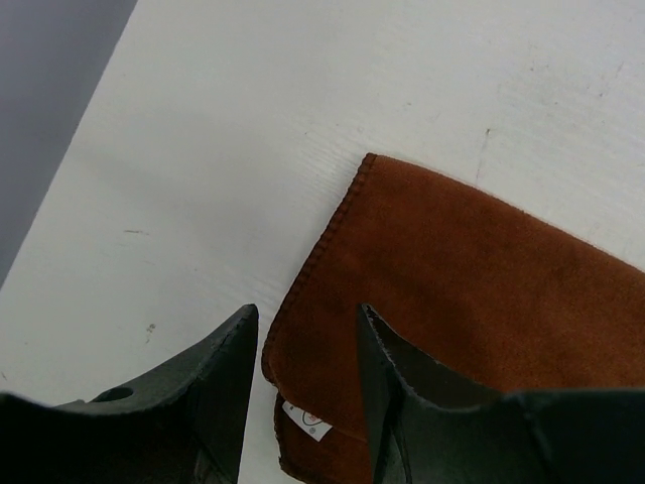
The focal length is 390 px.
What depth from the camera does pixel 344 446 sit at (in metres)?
0.178

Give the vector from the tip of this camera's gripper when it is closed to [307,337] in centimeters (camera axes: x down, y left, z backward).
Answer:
(1.7, 0.1, -3.0)

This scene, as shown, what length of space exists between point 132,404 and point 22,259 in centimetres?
18.5

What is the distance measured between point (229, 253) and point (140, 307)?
0.174 feet

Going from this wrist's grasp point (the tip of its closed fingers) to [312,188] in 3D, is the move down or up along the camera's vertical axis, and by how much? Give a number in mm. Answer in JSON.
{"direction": "up", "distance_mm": 51}

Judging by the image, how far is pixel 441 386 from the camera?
0.075m

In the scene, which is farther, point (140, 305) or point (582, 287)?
point (140, 305)

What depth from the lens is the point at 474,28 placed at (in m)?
0.172

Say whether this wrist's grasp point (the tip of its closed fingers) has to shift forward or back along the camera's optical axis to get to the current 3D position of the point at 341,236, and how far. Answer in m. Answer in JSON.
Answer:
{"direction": "forward", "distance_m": 0.027}

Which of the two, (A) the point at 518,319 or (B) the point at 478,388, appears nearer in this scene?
(B) the point at 478,388

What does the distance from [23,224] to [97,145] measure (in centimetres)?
6.1

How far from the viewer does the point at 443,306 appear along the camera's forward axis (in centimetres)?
17.2

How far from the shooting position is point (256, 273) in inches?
7.31

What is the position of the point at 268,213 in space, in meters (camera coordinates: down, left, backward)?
(-0.015, 0.028, -0.184)

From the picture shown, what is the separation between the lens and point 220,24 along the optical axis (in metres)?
0.184

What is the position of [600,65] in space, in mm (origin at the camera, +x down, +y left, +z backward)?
(-77, -116, -167)

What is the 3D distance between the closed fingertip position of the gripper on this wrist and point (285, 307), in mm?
34

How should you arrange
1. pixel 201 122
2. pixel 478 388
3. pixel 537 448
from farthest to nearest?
pixel 201 122 → pixel 478 388 → pixel 537 448

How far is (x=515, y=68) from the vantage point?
17.0 cm

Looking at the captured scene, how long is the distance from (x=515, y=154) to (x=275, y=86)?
113mm

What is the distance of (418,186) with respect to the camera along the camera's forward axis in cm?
17.0

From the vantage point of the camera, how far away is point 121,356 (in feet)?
0.639

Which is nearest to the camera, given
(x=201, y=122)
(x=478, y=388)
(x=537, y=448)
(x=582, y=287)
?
(x=537, y=448)

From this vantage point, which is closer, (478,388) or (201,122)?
(478,388)

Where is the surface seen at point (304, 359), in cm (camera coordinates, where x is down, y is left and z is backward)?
(5.2, 1.1, -17.8)

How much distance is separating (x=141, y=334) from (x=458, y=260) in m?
0.155

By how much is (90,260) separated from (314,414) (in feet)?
0.439
